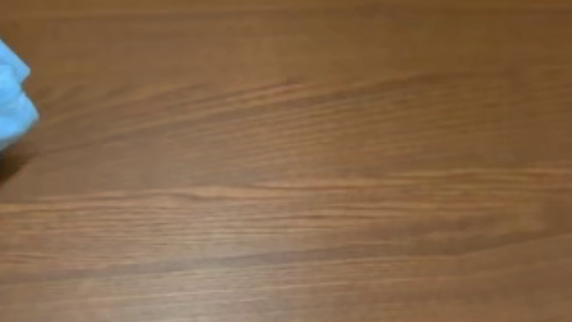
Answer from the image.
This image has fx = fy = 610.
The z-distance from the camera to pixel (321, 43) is 70.6 cm.
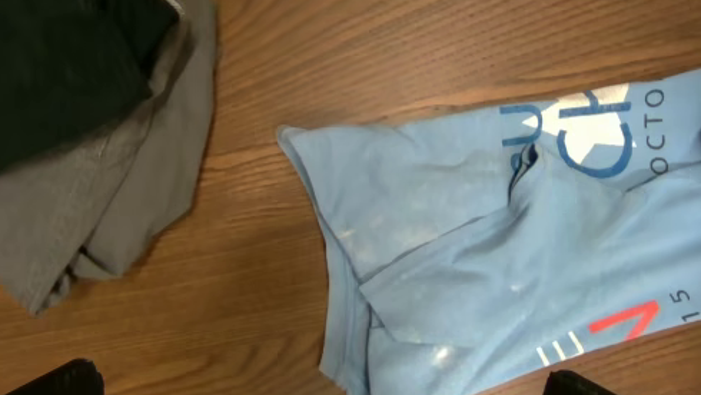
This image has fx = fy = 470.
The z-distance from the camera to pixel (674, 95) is 37.9 cm.
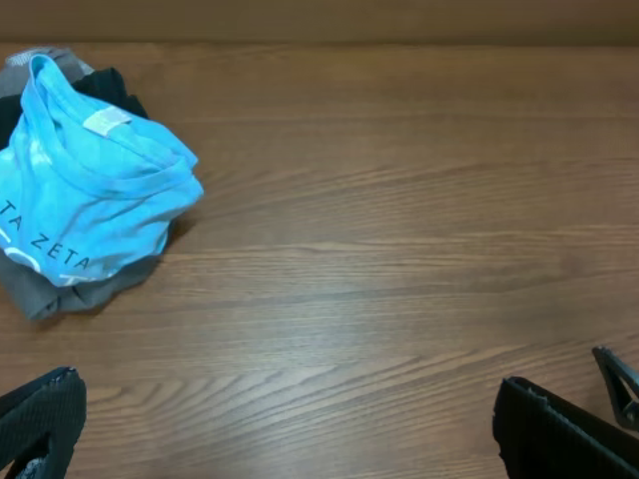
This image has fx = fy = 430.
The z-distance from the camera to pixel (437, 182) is 66.9 cm.
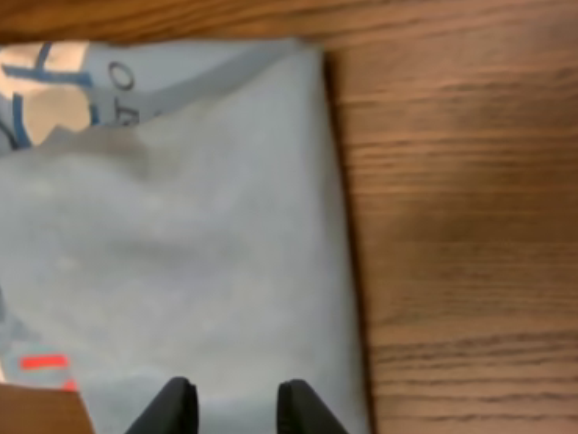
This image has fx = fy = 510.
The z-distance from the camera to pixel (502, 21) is 18.7 cm.
